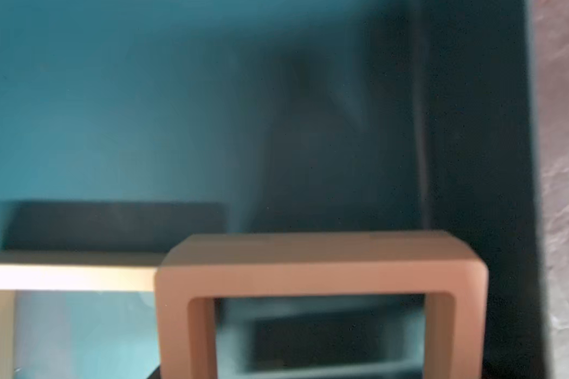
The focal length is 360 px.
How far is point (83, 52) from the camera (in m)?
0.13
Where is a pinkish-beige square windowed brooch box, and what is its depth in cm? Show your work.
Position in the image: (212, 267)
Edge pixels: (161, 368), (480, 368)
Apparent size = 480 - 161 = 319 px
Physical size ~ 6.8 cm
Distance from the camera = focal length * physical size / apparent size = 360 * 6.8 / 319 = 7.7 cm
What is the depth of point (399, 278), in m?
0.07
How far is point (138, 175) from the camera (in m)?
0.13
